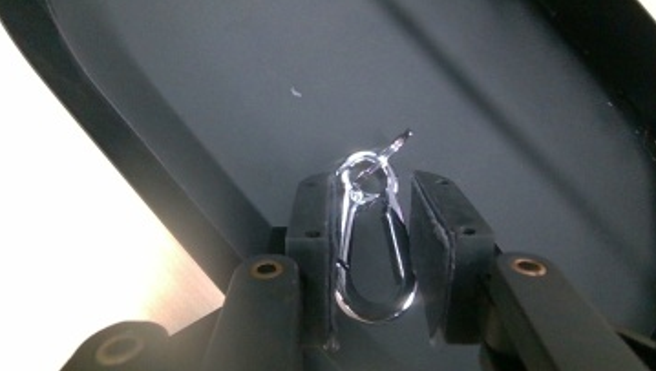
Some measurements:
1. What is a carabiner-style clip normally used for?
It is used to quickly fasten things together, such as keys, ropes or straps.
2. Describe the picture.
Two black gripper jaws are on either side of a shiny metal snap hook in a dark tray, with a bright surface visible at the left.
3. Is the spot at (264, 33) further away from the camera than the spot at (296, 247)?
yep
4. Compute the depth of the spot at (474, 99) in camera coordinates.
14.8 cm
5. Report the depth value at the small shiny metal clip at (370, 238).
15.0 cm
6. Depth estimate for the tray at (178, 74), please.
15.0 cm
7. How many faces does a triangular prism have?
Five faces
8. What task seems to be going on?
The gripper seems to be picking up or putting down a shiny metal clip in a dark tray.
